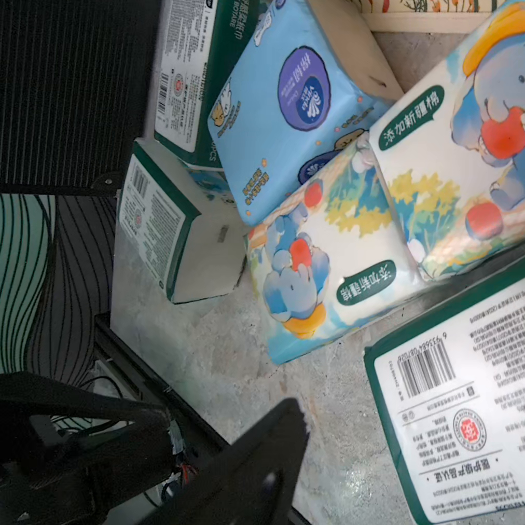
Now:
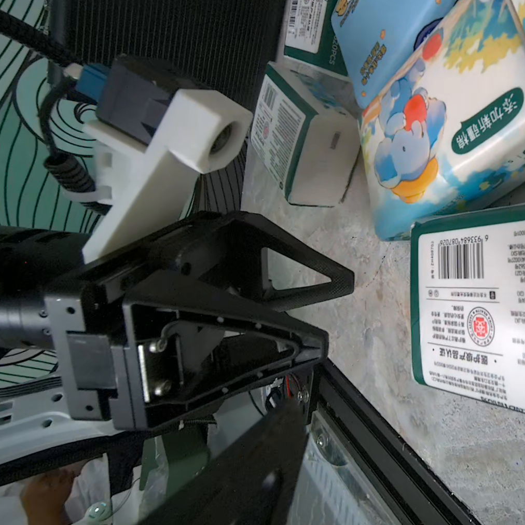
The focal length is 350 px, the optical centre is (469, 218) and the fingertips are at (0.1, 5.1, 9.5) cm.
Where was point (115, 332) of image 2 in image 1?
out of view
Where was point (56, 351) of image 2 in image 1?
out of view
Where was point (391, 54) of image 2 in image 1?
[274, 182]
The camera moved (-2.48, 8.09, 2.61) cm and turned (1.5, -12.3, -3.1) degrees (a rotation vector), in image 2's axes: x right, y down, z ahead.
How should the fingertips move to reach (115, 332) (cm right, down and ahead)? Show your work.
In image 1: out of view, so can't triangulate
Depth by eye ≈ 15.2 cm
Right of the camera ≈ -15.4 cm
Down from the camera ≈ 4.6 cm
From the fingertips = (right, down, depth) - fingertips = (-15.4, 4.6, 15.2) - (0.1, 5.1, 9.5) = (-15.5, -0.5, 5.7) cm
Would closing now pinch that exact spot? no
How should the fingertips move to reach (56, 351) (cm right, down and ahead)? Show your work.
In image 1: out of view, so can't triangulate
Depth by eye ≈ 14.8 cm
Right of the camera ≈ -17.5 cm
Down from the camera ≈ 5.3 cm
From the fingertips = (right, down, depth) - fingertips = (-17.5, 5.3, 14.8) - (0.1, 5.1, 9.5) = (-17.6, 0.2, 5.3) cm
Would closing now pinch that exact spot? no
